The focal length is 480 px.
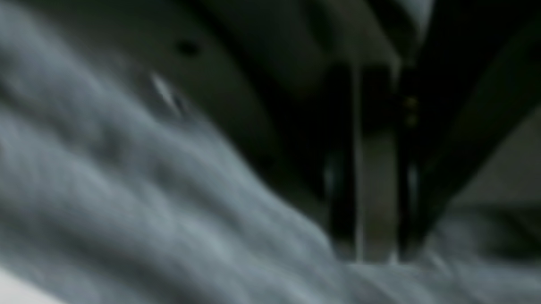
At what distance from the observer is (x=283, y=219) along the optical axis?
0.579 feet

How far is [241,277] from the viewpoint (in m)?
0.177

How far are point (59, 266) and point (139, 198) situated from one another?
0.036 metres

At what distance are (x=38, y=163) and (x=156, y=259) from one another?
0.051 meters

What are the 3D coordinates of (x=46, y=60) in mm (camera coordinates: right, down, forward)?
(-75, -31, 187)

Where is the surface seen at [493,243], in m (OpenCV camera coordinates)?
(0.081, 0.034, 0.164)

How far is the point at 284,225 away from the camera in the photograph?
0.578 ft

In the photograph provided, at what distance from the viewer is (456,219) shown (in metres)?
0.168

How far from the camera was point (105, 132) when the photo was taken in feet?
0.604

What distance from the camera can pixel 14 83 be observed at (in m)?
0.188

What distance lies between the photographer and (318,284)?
0.570 feet

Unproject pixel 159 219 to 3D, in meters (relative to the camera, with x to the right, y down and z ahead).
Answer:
(-0.039, 0.024, 0.181)

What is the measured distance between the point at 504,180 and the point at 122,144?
0.459 feet

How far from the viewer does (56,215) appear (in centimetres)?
18.5

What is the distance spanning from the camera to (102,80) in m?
0.185

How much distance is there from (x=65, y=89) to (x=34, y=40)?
0.062ft

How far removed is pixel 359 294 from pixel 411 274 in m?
0.021

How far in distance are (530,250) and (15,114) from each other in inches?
7.43
